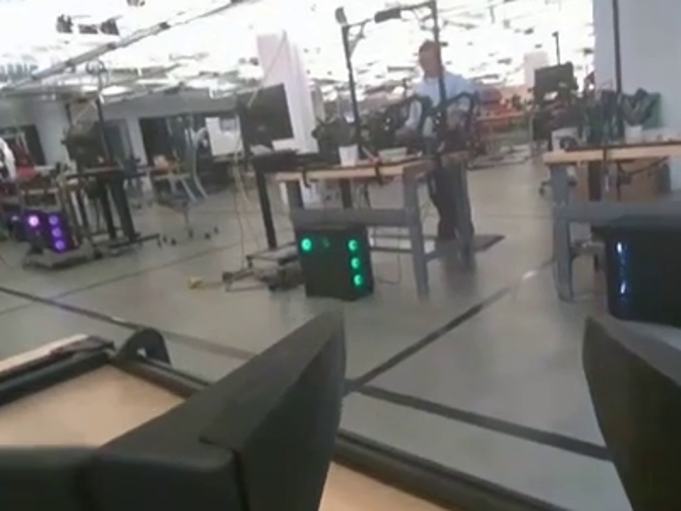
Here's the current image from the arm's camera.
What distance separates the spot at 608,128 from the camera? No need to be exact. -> 304 cm.
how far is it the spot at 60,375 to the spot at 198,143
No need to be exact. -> Around 448 cm, point to point.
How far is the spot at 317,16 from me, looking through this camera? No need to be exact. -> Depth: 455 cm.
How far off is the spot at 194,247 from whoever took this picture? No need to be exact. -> Depth: 521 cm.
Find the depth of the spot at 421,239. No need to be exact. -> The camera is 330 cm from the spot at 421,239.
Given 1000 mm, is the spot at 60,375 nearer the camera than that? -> Yes.
